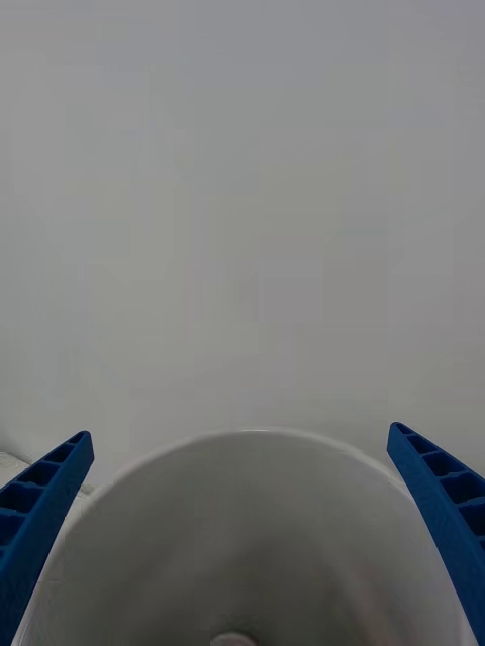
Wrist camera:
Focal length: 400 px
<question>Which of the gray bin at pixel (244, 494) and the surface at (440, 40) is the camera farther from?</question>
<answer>Of the gray bin at pixel (244, 494) and the surface at (440, 40), the one farther from the camera is the gray bin at pixel (244, 494).</answer>
